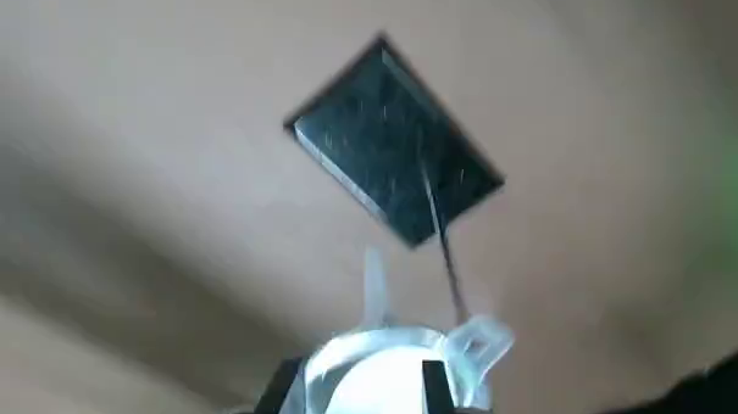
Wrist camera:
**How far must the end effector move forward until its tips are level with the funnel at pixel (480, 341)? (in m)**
0.031 m

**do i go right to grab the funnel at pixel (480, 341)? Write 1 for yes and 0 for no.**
1

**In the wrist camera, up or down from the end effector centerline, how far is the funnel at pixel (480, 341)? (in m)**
up 0.001 m

